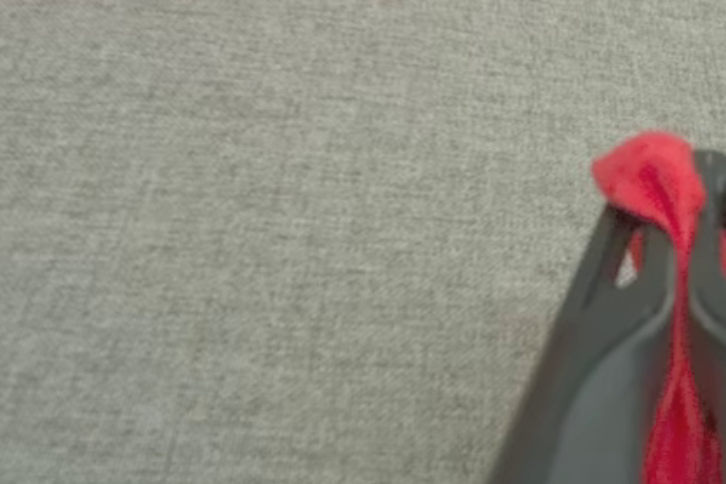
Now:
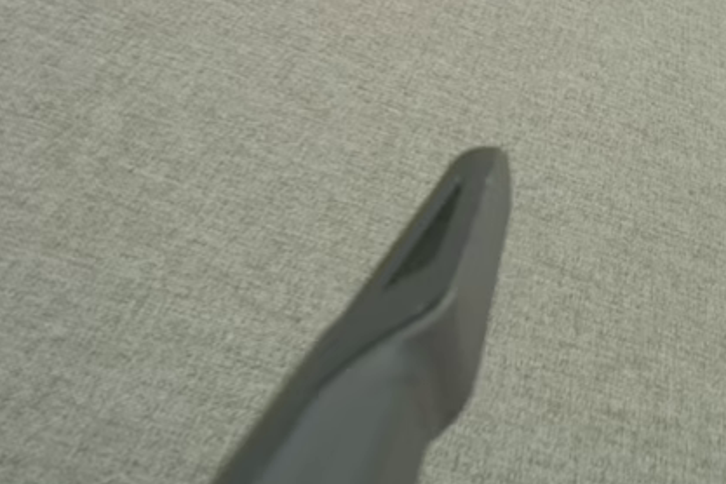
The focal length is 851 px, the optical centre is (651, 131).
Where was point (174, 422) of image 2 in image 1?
out of view
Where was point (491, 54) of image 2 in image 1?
[348, 285]
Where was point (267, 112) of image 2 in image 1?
out of view
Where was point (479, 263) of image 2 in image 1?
moved
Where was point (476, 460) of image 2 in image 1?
out of view
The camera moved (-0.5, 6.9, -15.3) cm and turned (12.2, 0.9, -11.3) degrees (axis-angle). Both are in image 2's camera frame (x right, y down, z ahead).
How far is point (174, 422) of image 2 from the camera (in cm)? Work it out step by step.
Match in image 1: out of view, so can't triangulate
Estimated depth ≈ 16.6 cm
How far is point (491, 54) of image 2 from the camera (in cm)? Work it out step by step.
Match in image 1: (348, 285)
Lens distortion: small
Without the rotation = (348, 285) rotated by (-12.2, -0.9, 11.3) degrees = (271, 413)
Parallax in y = 413 − 54 = 359 px
Pixels from centre = 413 − 131 = 282 px
Depth = (focal length × move down − pixels from centre × move ahead) ÷ parallax = (851 × 6.9 − 282 × (-15.3)) ÷ 359 = (5871.9 − (-4314.6)) ÷ 359 = 10186.5 ÷ 359 = 28.4 cm
